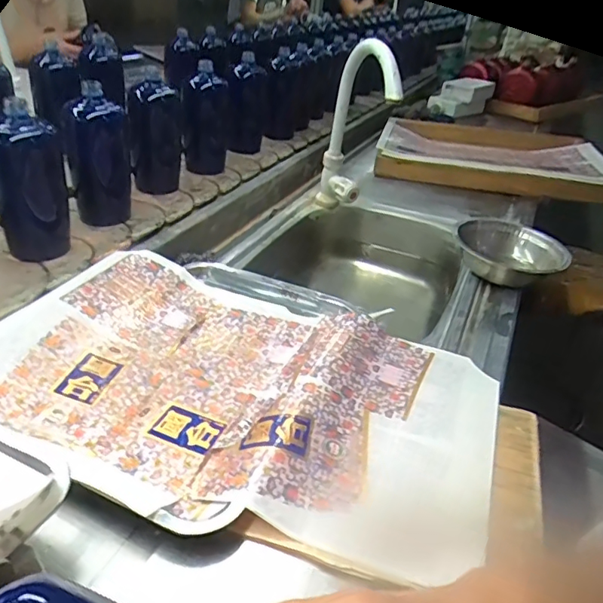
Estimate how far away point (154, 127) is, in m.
0.852
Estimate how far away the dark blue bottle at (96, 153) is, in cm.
75.6
